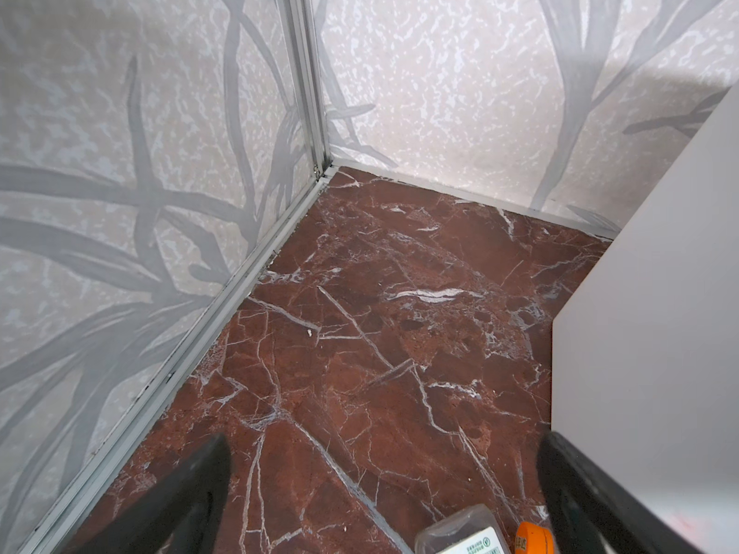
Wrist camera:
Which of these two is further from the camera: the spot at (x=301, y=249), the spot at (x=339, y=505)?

Out of the spot at (x=301, y=249) and the spot at (x=339, y=505), the one further from the camera is the spot at (x=301, y=249).

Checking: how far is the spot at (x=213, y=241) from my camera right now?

The distance from the camera to the spot at (x=213, y=241) is 430mm.

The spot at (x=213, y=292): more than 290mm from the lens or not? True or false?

True.

